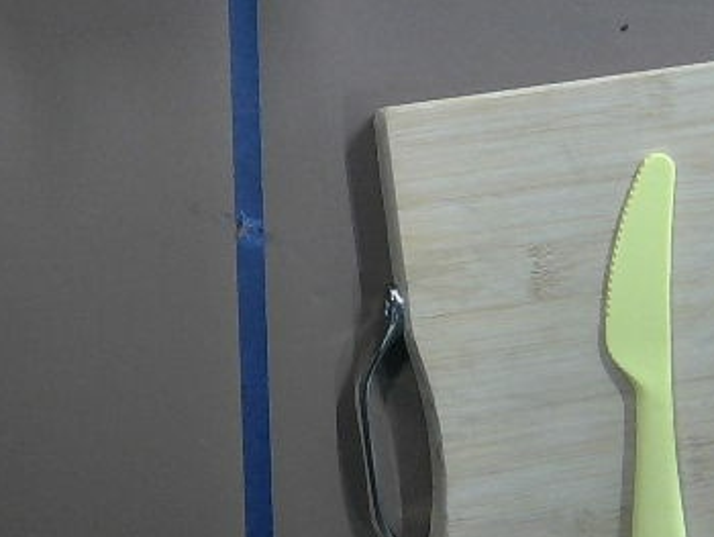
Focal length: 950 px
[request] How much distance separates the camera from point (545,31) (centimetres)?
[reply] 33.8 centimetres
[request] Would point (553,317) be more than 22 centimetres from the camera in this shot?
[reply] Yes
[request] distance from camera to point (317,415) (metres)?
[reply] 0.338 metres
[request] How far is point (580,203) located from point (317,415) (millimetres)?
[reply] 117 millimetres
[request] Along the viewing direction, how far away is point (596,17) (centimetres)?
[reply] 34.0 centimetres
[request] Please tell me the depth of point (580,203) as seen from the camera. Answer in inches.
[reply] 13.0 inches
